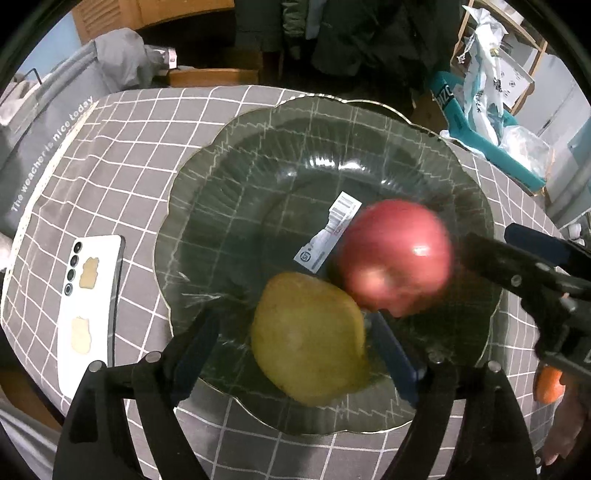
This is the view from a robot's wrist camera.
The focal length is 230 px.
<question>How much distance lies between the red apple seen at column 395, row 259 and the surface at column 246, row 437, point to point?
a: 44 centimeters
b: 26 centimeters
c: 15 centimeters</question>
<answer>c</answer>
<question>Estimate, in the real 3D scene, the distance from the surface at column 412, row 109 to the surface at column 127, row 357.
a: 73 centimeters
b: 46 centimeters</question>
<answer>a</answer>
<question>Give me the depth of the surface at column 430, row 226.
a: 11 centimeters
b: 6 centimeters
c: 3 centimeters
d: 2 centimeters</question>
<answer>a</answer>
